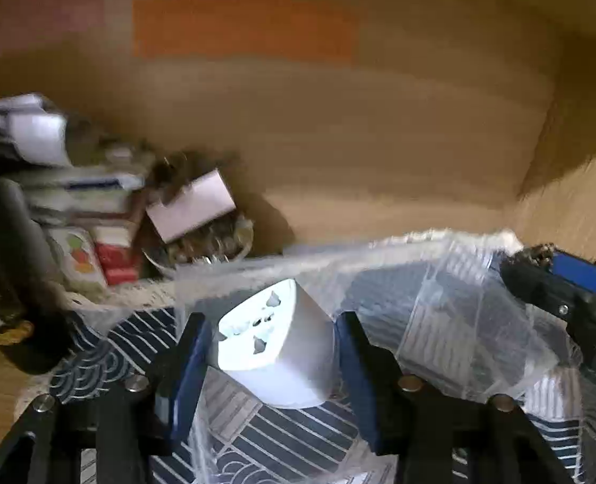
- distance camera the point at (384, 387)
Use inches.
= 3.0
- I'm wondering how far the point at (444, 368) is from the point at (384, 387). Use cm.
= 22.6
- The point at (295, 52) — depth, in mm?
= 266
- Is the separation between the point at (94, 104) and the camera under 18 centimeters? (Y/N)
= N
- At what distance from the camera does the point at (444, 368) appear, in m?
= 0.258
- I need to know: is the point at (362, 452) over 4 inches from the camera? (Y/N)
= Y
